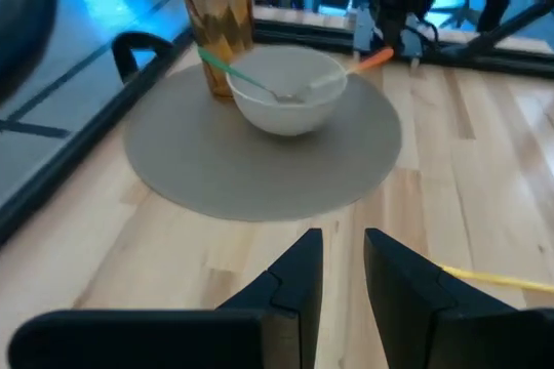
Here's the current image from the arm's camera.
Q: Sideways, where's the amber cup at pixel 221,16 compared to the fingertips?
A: left: 0.131 m
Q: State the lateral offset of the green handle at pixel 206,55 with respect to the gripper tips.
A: left: 0.152 m
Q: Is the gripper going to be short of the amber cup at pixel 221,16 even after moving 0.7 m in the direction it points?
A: no
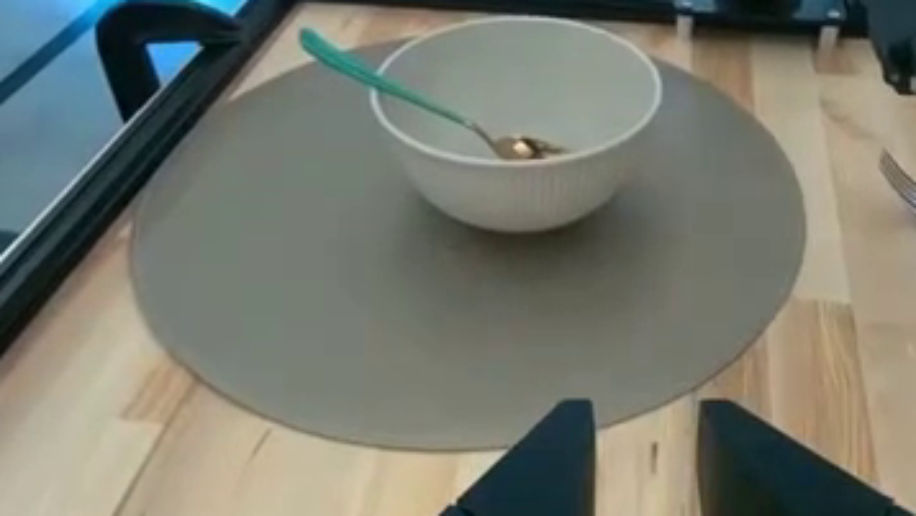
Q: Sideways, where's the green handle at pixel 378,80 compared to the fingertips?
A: left: 0.113 m
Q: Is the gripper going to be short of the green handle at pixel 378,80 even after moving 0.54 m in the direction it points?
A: no
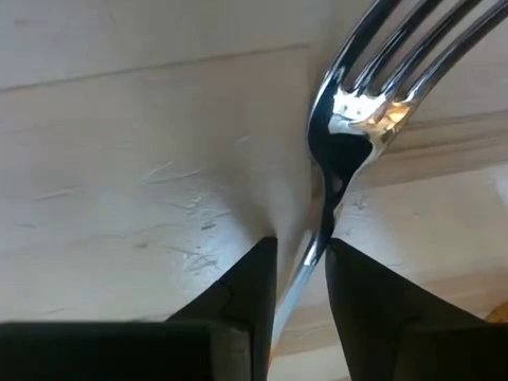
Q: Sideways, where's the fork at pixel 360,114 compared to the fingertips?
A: right: 0.011 m
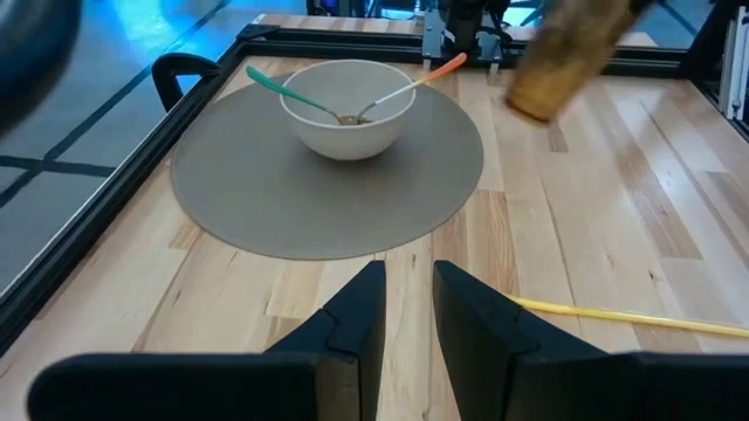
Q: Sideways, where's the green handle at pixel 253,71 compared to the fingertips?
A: left: 0.148 m
